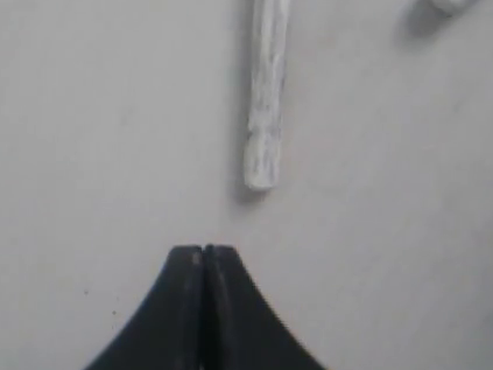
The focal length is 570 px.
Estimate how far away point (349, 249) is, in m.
0.235
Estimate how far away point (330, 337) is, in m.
0.246
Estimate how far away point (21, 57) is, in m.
0.253
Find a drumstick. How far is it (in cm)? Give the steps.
Location: (263, 117)
Edges: (253, 34), (286, 36)
Apparent size = √((286 - 253)² + (36 - 34)²) = 33 px
Physical size ≈ 1.3 cm
Distance = focal length · physical size / apparent size = 570 · 1.3 / 33 = 22.5 cm
